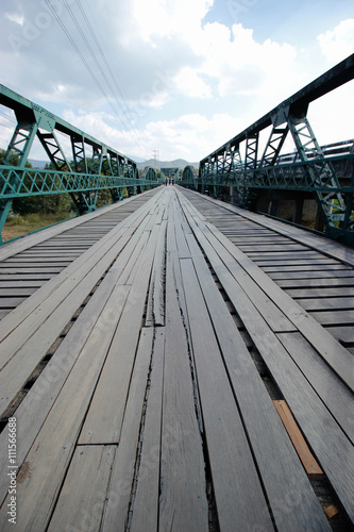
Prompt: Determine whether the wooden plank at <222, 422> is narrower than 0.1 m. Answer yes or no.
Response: no

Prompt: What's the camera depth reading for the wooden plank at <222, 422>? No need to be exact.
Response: 1.8 m

